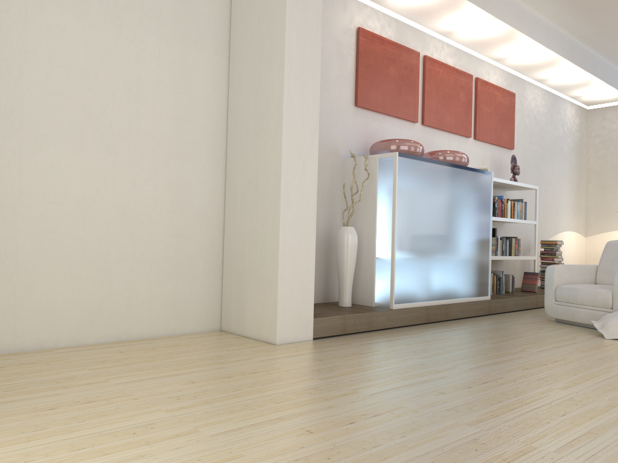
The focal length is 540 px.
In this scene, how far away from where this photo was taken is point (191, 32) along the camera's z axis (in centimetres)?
414

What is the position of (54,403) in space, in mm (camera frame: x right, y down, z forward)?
(-1119, 756, 2348)

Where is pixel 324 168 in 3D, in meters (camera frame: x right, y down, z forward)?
(0.15, -0.60, 5.08)

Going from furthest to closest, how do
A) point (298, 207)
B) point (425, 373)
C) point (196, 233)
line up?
point (196, 233)
point (298, 207)
point (425, 373)

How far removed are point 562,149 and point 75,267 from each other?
7.74 metres

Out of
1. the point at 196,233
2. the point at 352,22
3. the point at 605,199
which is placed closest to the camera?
the point at 196,233

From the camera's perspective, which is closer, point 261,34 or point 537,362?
point 537,362

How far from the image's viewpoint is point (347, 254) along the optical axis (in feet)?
15.6

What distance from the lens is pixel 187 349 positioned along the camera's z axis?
11.7 feet

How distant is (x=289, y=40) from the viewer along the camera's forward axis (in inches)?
152

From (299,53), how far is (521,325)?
326 centimetres

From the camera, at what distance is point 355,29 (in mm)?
5355

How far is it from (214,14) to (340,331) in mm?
2714

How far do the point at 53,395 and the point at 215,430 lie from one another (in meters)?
0.90

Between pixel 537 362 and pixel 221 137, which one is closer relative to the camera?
pixel 537 362

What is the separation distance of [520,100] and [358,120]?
3.50m

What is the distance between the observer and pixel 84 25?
11.8 feet

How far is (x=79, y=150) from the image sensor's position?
3.58 metres

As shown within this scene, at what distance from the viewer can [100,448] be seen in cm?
187

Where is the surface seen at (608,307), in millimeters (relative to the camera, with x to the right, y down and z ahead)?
(2708, 691, 4846)

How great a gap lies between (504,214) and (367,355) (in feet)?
12.5

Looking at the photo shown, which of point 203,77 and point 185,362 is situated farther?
point 203,77

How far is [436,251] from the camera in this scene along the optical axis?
514 centimetres
